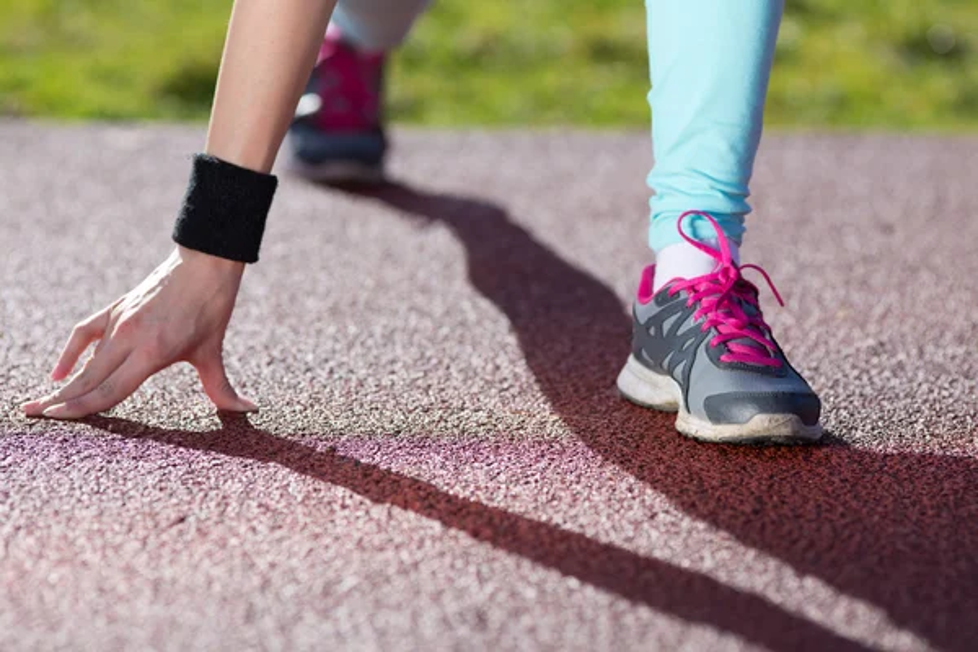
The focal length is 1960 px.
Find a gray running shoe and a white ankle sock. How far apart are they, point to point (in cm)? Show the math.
Gray running shoe: pixel (716, 359), depth ~ 143.4 cm
White ankle sock: pixel (687, 263), depth ~ 148.8 cm
Offset in the image plane ~ 7.4 cm
Depth offset = 148.8 - 143.4 = 5.4 cm
Distance = sqrt(offset in the image plane**2 + depth offset**2) = sqrt(7.4**2 + 5.4**2) = 9.2 cm
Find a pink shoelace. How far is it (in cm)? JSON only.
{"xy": [729, 303], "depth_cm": 146.4}
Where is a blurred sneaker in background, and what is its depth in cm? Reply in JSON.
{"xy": [341, 116], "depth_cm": 234.1}
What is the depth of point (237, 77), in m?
1.405
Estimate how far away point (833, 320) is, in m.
1.777
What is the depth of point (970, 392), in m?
1.565
